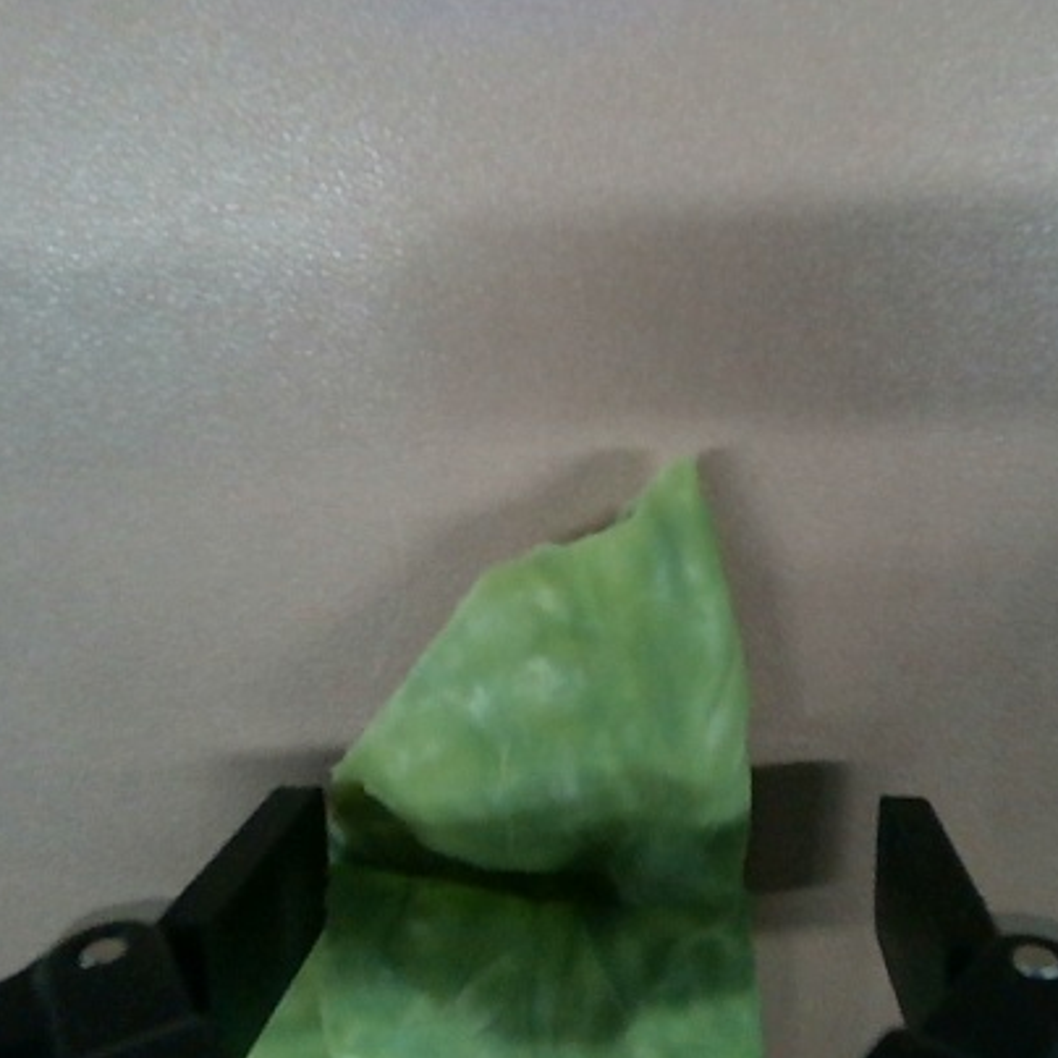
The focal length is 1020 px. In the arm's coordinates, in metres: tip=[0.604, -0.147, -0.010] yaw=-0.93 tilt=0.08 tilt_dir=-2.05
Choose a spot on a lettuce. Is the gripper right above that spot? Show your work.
Lettuce: pixel (566, 794)
Going straight down, the gripper lands at: (602, 850)
Offset right in the picture ≈ -0.004 m
Offset up in the picture ≈ 0.023 m
Picture right, in the arm's axes = (cos(yaw), sin(yaw)) = (cos(-0.93), sin(-0.93)) = (0.598, -0.802)
Picture up, in the arm's axes = (-sin(yaw), cos(yaw)) = (0.802, 0.598)
Move = offset right · picture right + offset up · picture up = -0.004 · (0.598, -0.802) + 0.023 · (0.802, 0.598) = (0.016, 0.017) m
Target = tip + move = (0.604, -0.147) + (0.016, 0.017) = (0.620, -0.130) m
Length of the move = √(0.016² + 0.017²) = 0.023 m
Lined up (within 0.02 m)? 0.023 ≥ 0.02, so no
